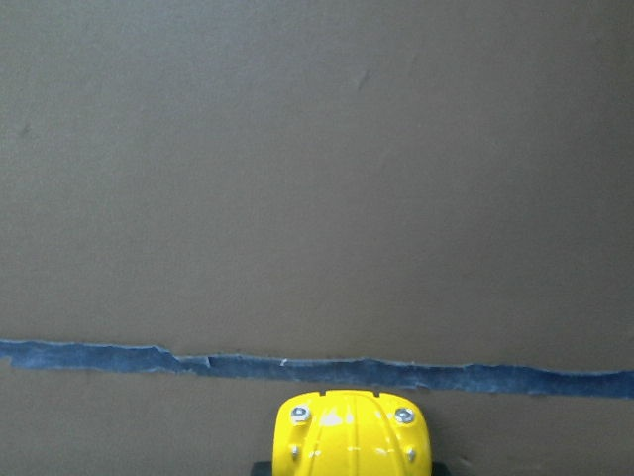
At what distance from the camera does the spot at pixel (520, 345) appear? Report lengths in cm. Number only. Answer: 16.3
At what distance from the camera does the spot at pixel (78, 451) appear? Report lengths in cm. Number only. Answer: 15.8
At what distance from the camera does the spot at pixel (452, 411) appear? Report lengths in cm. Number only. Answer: 16.0
